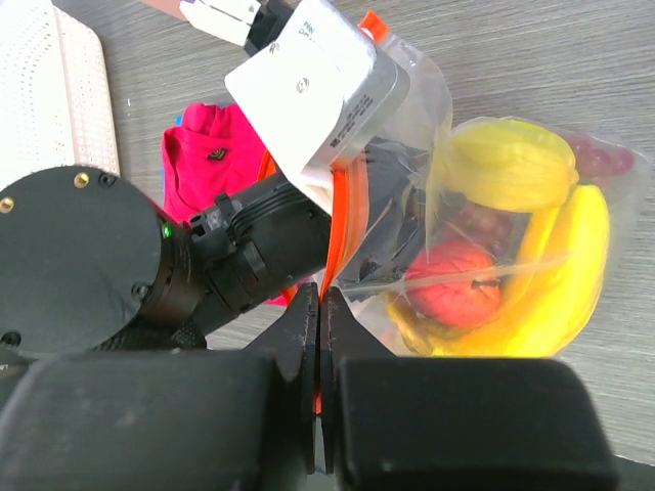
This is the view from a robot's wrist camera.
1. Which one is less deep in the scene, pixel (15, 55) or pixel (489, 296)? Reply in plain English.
In the depth comparison of pixel (15, 55) and pixel (489, 296), the closer one is pixel (489, 296).
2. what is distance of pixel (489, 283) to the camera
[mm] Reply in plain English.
Pixel (489, 283) appears at a camera distance of 306 mm.
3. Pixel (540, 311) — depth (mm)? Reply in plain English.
The camera is separated from pixel (540, 311) by 304 mm.
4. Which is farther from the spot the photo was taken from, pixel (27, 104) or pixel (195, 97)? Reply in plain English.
Of the pair pixel (27, 104) and pixel (195, 97), the one farther out is pixel (27, 104).
